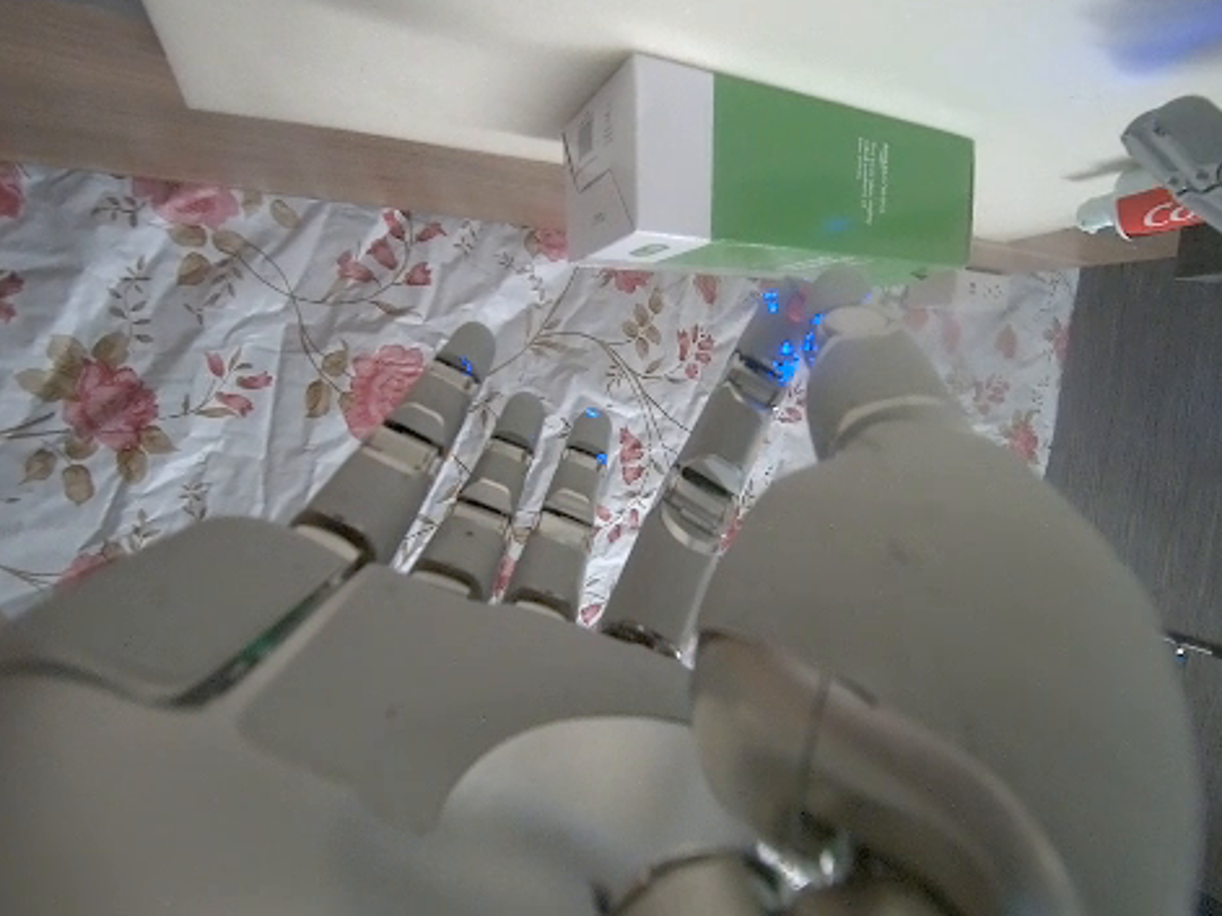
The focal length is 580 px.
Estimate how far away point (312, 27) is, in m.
0.20
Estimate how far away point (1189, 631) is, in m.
1.78
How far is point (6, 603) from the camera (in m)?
0.42
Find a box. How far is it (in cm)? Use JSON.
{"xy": [782, 175], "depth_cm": 24.8}
